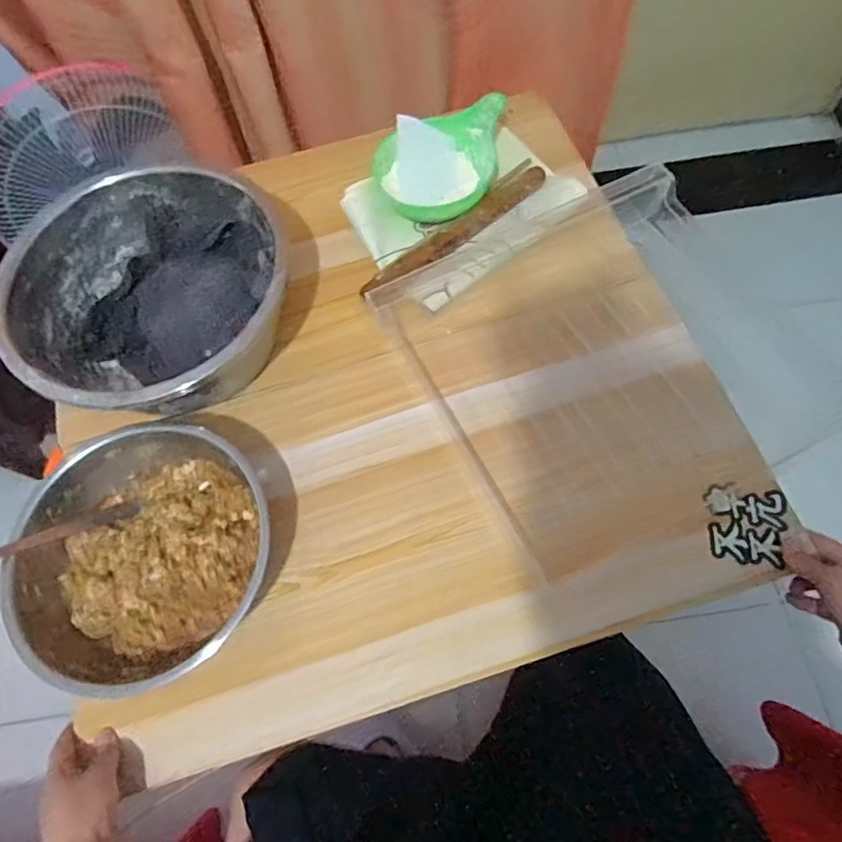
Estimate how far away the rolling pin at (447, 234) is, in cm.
68.4
